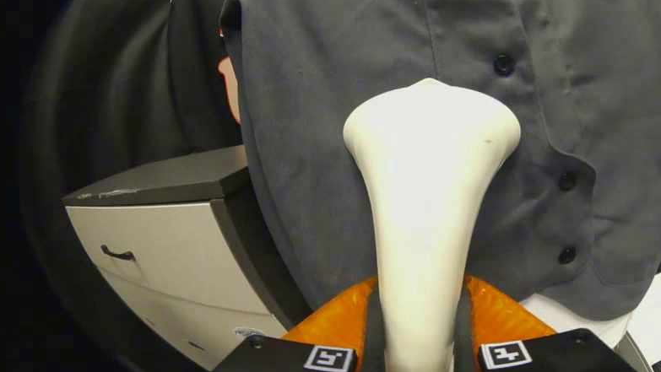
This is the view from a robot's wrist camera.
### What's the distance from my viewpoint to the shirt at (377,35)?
Roughly 168 millimetres.

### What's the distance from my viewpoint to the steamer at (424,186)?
Roughly 124 millimetres.

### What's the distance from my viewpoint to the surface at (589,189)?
Roughly 139 millimetres.

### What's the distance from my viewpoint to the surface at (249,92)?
Roughly 181 millimetres.

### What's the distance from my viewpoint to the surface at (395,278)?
Roughly 117 millimetres.

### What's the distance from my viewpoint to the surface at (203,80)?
Roughly 978 millimetres.

